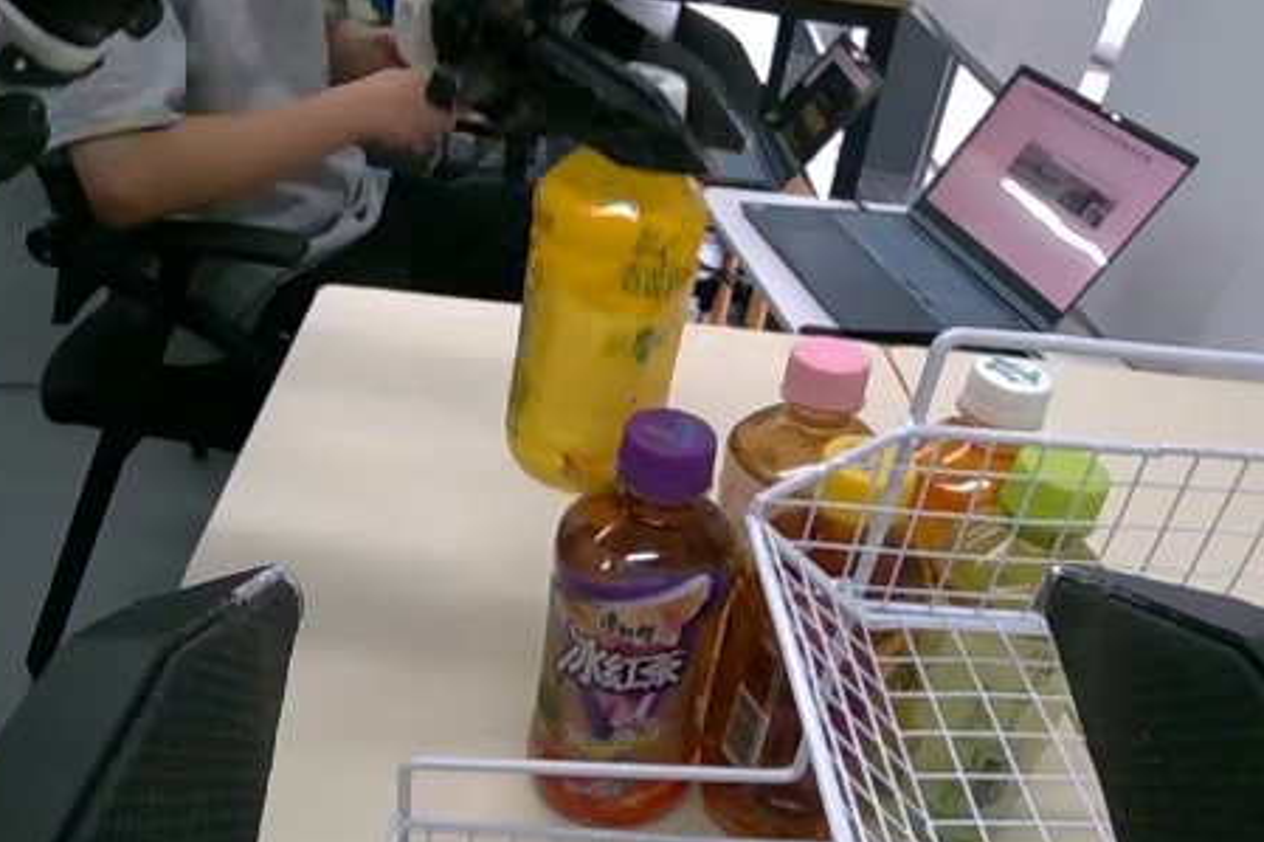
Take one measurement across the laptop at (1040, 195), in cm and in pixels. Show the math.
Real span: about 35.2 cm
Edge pixels: (824, 305), (1158, 136)
Apparent span = sqrt((1158 - 824)^2 + (305 - 136)^2) = 374 px
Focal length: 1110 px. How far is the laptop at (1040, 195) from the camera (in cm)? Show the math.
Depth = focal length * real span / apparent span = 1110 * 35.2 / 374 = 104.5 cm
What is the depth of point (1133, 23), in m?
1.26
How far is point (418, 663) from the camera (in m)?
0.44
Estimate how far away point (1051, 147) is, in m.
1.14
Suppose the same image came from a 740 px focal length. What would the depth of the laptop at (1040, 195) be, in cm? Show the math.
Depth = focal length * real span / apparent span = 740 * 35.2 / 374 = 69.6 cm
